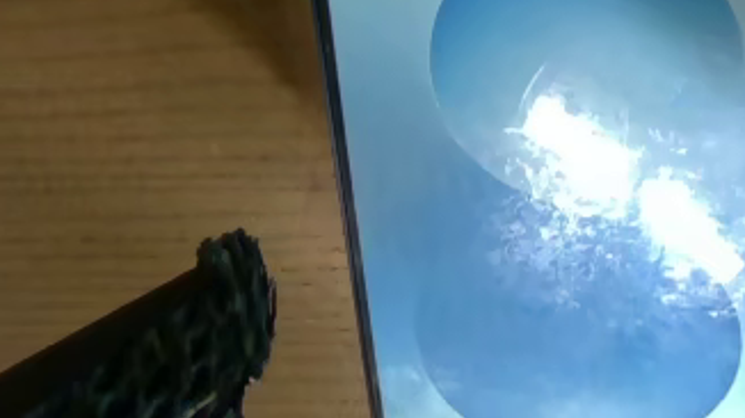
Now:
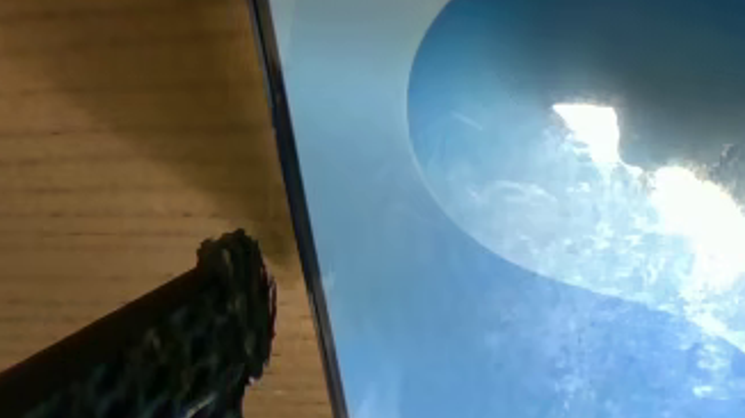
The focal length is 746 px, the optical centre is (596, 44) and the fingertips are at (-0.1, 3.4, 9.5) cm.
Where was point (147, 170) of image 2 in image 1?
[210, 118]
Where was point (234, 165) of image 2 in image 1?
[284, 113]
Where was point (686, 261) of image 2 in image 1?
[651, 182]
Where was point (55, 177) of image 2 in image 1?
[133, 126]
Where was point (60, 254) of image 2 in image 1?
[130, 195]
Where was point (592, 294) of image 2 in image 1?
[576, 213]
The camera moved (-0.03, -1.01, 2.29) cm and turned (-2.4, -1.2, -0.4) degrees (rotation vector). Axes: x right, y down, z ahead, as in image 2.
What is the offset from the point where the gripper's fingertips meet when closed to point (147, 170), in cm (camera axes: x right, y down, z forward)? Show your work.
Match in image 1: (210, 118)
Lens distortion: small
Corrected for the turn = (210, 118) rotated by (2.4, 1.2, 0.4) degrees = (230, 83)
Shift in y = 83 - 170 = -87 px
Pixels from centre = 83 - 44 = 39 px
Depth = (focal length · move down - pixels from centre · move ahead) / shift = (746 · (-1.01) - 39 · 2.29) / (-87) = (-753.46 - 89.31) / (-87) = -842.77 / (-87) = 9.7 cm
Right of the camera = (x - centre x) · depth / focal length = (147 - 596) · 9.7 / 746 = -5.8 cm
Down from the camera = (y - centre y) · depth / focal length = (170 - 44) · 9.7 / 746 = 1.6 cm
From the fingertips = (right, down, depth) - fingertips = (-5.8, 1.6, 9.7) - (-0.1, 3.4, 9.5) = (-5.7, -1.8, 0.2) cm
If I closed now, would that point be between the fingertips? no
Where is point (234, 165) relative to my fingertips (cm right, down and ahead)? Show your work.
Match in image 1: (284, 113)
Lens distortion: small
Corrected for the turn = (284, 113) rotated by (2.4, 1.2, 0.4) degrees = (303, 79)
Shift in y = 79 - 165 = -86 px
Pixels from centre = 79 - 44 = 35 px
Depth = (focal length · move down - pixels from centre · move ahead) / shift = (746 · (-1.01) - 35 · 2.29) / (-86) = (-753.46 - 80.15) / (-86) = -833.61 / (-86) = 9.7 cm
Right of the camera = (x - centre x) · depth / focal length = (234 - 596) · 9.7 / 746 = -4.7 cm
Down from the camera = (y - centre y) · depth / focal length = (165 - 44) · 9.7 / 746 = 1.6 cm
From the fingertips = (right, down, depth) - fingertips = (-4.7, 1.6, 9.7) - (-0.1, 3.4, 9.5) = (-4.6, -1.8, 0.2) cm
If I closed now, would that point be between the fingertips? maybe
